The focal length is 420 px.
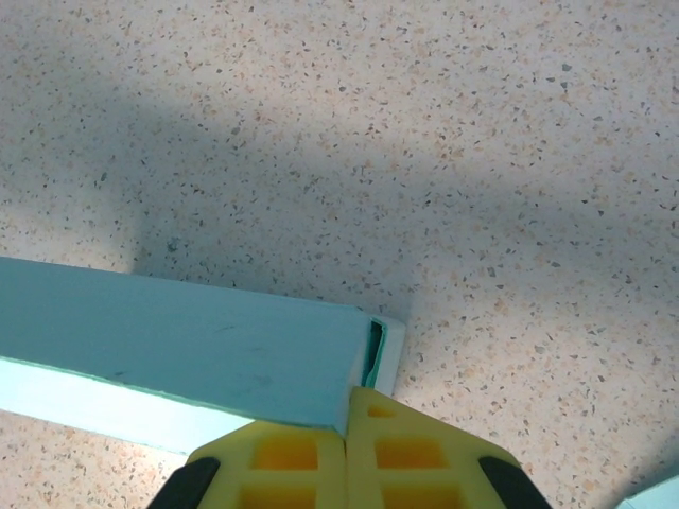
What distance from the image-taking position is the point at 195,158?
0.232 meters

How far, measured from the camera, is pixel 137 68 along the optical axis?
0.814ft

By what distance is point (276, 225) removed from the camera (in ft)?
0.715

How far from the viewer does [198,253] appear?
0.225m

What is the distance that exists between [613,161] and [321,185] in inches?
5.44

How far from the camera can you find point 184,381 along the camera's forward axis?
74 millimetres

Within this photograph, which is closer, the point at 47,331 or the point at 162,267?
the point at 47,331

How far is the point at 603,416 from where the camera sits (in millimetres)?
178

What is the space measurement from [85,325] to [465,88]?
0.635ft

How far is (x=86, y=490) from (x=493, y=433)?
8.39 inches

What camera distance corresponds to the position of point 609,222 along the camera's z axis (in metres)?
0.187

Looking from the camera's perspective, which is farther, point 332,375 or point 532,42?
point 532,42

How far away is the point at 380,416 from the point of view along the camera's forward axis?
0.260 feet

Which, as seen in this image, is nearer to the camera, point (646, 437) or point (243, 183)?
point (646, 437)

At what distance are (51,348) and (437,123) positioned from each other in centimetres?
18.5

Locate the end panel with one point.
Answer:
(373, 355)

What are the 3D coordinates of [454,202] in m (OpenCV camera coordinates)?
(0.055, -0.028, 0.201)

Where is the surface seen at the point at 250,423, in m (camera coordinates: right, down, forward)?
(-0.016, 0.030, 0.075)
